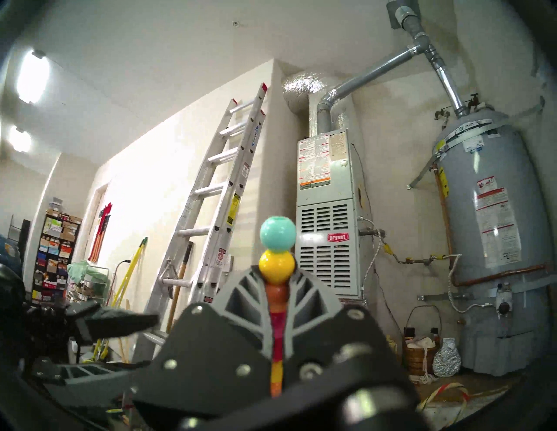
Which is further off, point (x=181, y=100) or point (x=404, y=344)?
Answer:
point (x=181, y=100)
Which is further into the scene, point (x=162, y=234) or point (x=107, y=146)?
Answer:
point (x=107, y=146)
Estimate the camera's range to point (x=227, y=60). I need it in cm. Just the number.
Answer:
203
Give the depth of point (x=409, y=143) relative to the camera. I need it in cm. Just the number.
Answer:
180
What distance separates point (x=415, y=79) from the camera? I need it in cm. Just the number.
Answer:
196
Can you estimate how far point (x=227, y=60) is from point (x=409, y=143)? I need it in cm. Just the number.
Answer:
197
